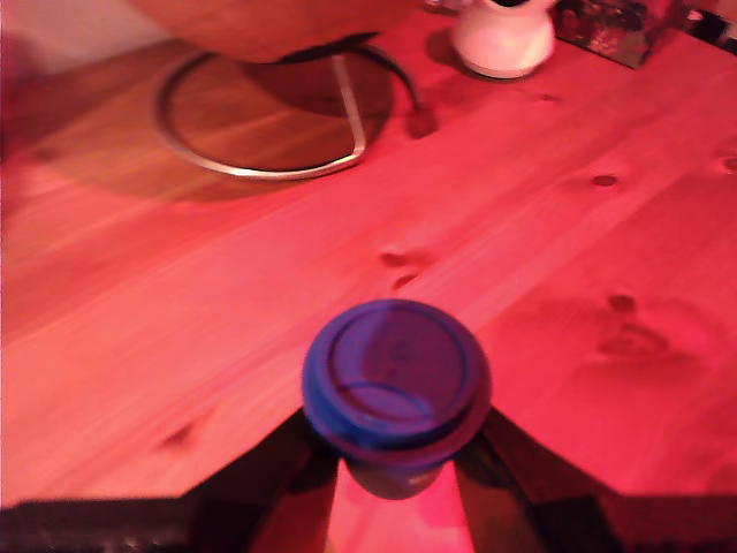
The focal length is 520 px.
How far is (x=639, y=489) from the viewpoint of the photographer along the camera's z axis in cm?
22.4

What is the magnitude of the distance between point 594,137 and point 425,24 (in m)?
0.19

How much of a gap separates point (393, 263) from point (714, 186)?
23.2cm

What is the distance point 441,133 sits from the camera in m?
0.38

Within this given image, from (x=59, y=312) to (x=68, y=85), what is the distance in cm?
21.3

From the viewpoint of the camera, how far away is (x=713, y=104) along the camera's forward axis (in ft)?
1.36

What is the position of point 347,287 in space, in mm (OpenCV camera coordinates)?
(-11, 6, 285)

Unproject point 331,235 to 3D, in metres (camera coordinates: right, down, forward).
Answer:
(-0.021, -0.024, 0.308)

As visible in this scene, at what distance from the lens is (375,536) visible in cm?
20.8

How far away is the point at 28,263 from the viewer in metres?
0.28

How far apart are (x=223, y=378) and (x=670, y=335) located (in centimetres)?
22.8

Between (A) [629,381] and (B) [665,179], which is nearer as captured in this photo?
(A) [629,381]

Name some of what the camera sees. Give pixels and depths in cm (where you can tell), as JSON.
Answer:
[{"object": "dark blue coffee capsule", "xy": [394, 386], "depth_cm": 9.0}, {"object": "wooden table", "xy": [599, 230], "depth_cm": 32.0}, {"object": "wire stand", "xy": [266, 128]}]

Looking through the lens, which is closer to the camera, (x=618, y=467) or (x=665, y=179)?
(x=618, y=467)

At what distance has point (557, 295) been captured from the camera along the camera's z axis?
0.29 metres

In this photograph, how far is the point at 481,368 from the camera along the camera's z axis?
0.10m

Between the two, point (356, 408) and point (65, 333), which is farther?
point (65, 333)

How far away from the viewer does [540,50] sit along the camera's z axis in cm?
41.3
